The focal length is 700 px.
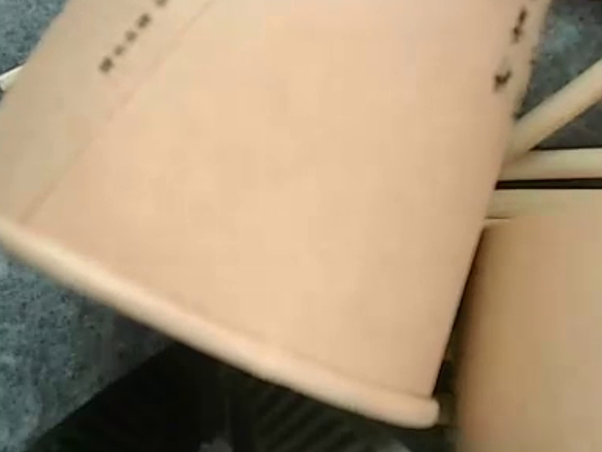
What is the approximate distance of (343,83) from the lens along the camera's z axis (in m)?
0.074

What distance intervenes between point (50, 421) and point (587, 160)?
11.4 cm

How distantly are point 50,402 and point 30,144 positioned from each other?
7.8 cm

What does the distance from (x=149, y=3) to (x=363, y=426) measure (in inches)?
2.30

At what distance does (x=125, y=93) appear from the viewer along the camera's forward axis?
72mm

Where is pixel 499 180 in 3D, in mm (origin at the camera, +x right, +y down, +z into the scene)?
(38, -9, 138)

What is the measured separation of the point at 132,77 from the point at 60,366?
8.3 cm

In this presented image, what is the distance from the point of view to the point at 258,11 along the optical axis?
2.87 inches

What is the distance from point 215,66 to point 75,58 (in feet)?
0.056

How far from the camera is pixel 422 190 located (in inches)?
3.17

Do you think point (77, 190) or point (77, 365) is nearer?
point (77, 190)

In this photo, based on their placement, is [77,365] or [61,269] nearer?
[61,269]

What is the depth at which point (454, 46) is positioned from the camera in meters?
0.079

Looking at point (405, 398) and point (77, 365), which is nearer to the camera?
point (405, 398)

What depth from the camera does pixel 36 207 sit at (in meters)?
0.070

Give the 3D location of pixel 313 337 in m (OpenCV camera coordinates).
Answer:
(0.001, 0.012, 0.074)

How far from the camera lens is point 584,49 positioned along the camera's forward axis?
14.3 cm

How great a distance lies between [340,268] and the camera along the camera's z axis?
2.95 inches

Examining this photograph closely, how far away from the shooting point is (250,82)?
2.84 inches

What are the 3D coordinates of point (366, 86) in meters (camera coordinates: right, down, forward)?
(0.007, -0.015, 0.075)
